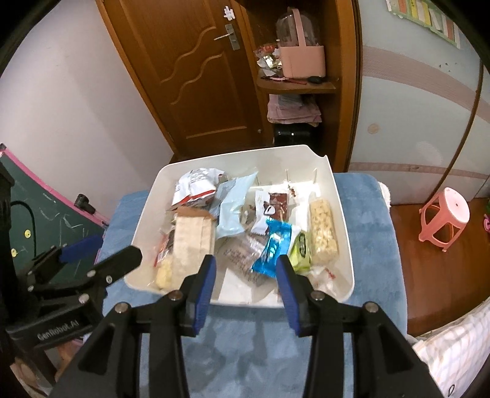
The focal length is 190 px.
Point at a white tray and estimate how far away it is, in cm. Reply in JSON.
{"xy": [296, 163], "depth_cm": 31.9}
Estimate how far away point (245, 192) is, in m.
0.293
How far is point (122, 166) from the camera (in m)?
1.017
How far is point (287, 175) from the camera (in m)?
0.343
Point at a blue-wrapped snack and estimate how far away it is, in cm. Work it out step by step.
Position in the image: (279, 231)
Endpoints: (265, 274), (281, 221)
Size in the image = √((281 - 265)² + (274 - 221)²) = 55 px
Real size ≈ 7.4 cm
Depth = focal length · real size / size in the image = 190 · 7.4 / 55 = 25.6 cm
